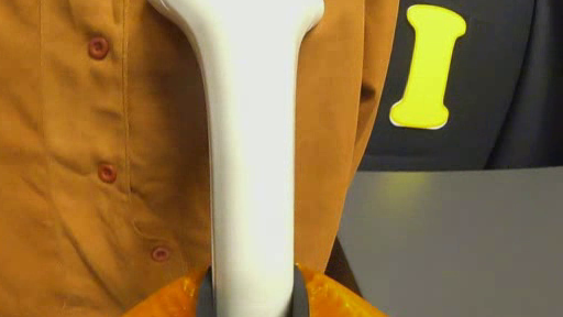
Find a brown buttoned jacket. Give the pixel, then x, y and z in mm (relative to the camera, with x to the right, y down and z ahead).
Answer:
(63, 70), at (-146, -64, 203)

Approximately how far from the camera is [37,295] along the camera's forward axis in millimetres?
255

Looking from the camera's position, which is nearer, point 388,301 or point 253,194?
point 253,194

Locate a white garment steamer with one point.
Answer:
(249, 127)

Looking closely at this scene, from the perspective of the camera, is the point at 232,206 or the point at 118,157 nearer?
the point at 232,206

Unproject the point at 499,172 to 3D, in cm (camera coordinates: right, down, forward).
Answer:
(31.1, 3.1, 44.6)

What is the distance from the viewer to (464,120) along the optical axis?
0.817 metres

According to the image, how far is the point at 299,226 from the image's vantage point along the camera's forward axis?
262 millimetres

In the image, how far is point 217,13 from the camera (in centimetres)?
13.3

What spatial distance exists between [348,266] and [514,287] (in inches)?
5.73

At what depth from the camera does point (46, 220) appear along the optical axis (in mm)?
239

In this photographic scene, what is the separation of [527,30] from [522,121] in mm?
282

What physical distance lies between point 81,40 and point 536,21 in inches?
40.09

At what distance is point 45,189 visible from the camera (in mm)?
231

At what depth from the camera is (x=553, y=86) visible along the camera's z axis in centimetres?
73.7

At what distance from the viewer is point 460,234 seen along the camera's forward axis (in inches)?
12.04

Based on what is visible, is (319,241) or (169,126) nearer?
(169,126)

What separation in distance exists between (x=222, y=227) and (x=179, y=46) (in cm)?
14.7

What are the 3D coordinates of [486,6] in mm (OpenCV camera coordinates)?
(499, -393, 680)
